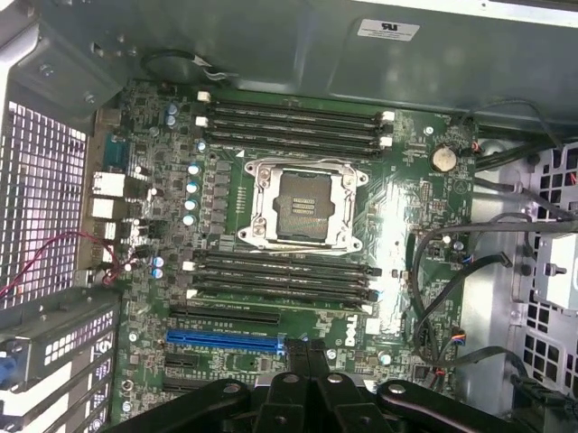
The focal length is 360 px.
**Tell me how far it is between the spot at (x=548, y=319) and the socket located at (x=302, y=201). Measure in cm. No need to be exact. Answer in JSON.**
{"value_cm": 23}

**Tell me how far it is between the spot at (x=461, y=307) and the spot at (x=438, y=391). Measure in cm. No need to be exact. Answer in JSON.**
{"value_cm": 8}

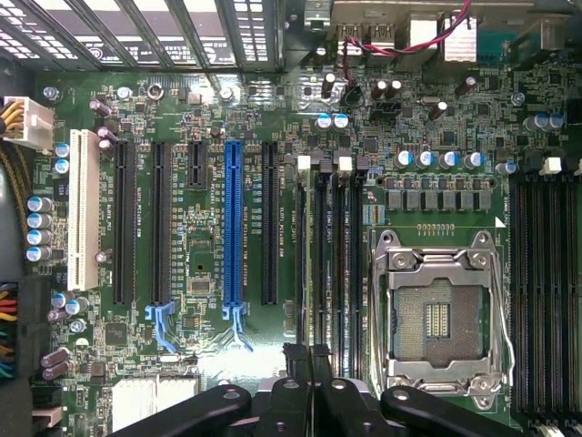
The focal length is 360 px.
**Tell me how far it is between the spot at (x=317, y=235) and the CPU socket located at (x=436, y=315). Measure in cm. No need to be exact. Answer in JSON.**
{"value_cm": 8}

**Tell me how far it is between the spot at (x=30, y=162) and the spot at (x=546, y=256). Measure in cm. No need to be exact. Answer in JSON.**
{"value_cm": 31}

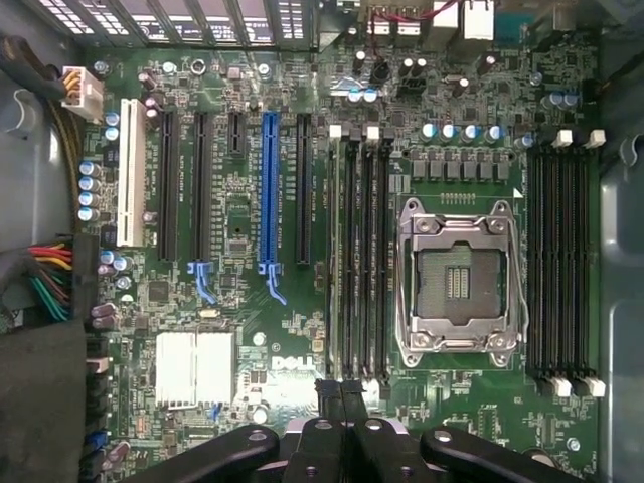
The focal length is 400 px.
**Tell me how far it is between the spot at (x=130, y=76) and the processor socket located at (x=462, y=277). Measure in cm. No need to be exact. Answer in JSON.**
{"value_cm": 24}

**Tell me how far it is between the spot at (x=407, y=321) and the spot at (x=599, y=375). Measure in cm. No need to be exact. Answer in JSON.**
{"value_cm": 13}

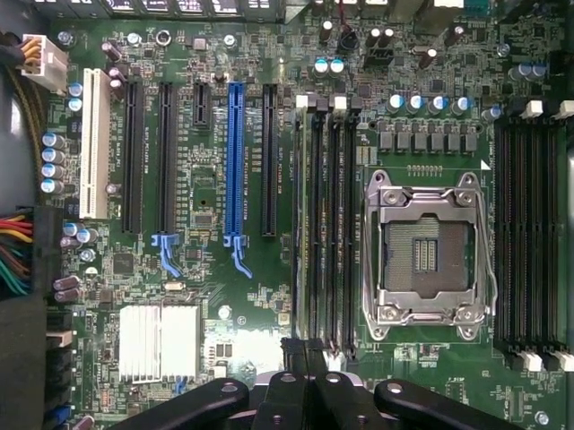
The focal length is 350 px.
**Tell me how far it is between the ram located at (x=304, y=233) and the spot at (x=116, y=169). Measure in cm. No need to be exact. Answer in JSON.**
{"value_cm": 12}

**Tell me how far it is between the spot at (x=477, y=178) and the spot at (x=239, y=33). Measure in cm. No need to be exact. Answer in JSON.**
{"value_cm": 18}

